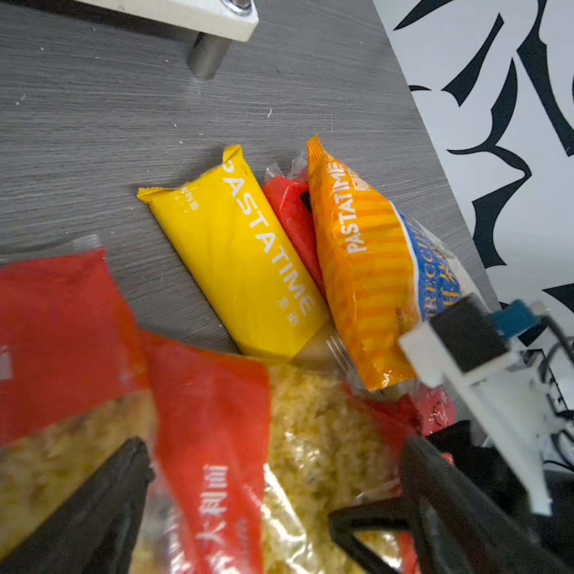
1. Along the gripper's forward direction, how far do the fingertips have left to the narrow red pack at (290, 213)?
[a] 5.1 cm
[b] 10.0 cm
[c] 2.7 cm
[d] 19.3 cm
d
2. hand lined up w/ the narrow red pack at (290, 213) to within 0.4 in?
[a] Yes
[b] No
b
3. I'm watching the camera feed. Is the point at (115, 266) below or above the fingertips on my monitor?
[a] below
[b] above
b
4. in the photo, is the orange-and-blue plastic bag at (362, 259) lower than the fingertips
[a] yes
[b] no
b
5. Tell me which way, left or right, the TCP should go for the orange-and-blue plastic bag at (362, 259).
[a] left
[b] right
b
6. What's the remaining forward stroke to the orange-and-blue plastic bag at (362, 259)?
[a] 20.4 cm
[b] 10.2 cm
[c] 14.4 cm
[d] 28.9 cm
c
